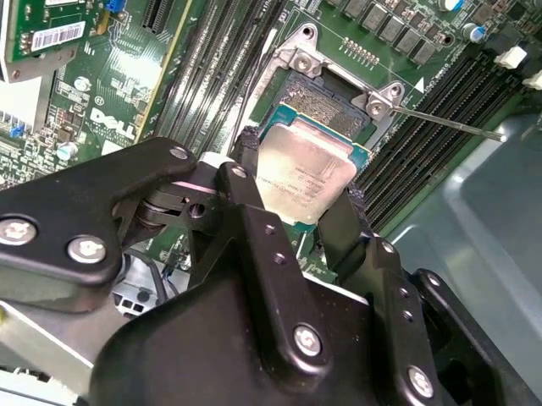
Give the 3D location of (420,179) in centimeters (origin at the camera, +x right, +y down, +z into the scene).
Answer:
(9.2, -1.3, 20.4)

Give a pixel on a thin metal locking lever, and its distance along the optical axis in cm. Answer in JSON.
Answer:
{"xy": [449, 124], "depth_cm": 17.9}

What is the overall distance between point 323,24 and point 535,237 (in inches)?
5.41

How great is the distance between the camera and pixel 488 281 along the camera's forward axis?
0.511 feet

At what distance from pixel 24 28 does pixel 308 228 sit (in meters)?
0.133

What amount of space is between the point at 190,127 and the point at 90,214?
0.431 ft

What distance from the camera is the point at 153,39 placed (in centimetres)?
16.9

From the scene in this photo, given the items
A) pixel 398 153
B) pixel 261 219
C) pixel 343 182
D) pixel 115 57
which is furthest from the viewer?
pixel 398 153

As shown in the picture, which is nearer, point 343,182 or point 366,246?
point 366,246

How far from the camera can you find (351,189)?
15.0 centimetres

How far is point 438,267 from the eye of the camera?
18.5 cm

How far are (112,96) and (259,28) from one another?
9.0cm

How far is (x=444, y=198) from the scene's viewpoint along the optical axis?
204 millimetres

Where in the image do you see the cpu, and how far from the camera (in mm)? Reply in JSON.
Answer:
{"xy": [306, 169], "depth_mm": 142}

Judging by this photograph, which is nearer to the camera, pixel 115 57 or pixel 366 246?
pixel 366 246

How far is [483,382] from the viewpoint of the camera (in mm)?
83

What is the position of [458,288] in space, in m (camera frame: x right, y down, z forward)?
(0.095, 0.044, 0.168)

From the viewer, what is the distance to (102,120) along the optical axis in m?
0.194

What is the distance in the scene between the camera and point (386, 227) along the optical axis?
0.747 feet
